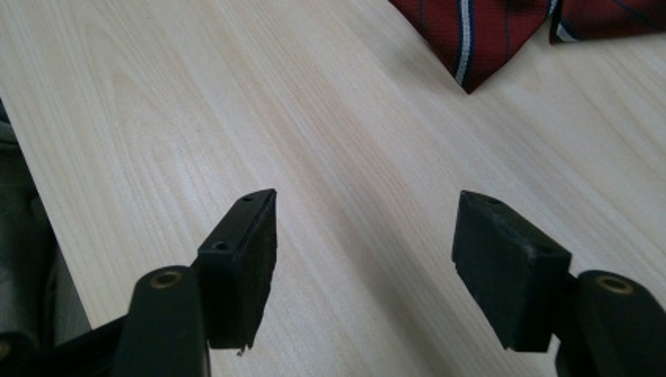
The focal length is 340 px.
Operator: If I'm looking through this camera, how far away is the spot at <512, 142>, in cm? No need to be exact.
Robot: 15
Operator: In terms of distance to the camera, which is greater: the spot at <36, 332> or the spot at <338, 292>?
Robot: spot at <36, 332>
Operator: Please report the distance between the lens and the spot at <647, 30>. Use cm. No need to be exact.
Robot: 15
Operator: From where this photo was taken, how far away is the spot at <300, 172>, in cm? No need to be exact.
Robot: 16
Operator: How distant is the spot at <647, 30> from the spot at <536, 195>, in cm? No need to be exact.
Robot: 9
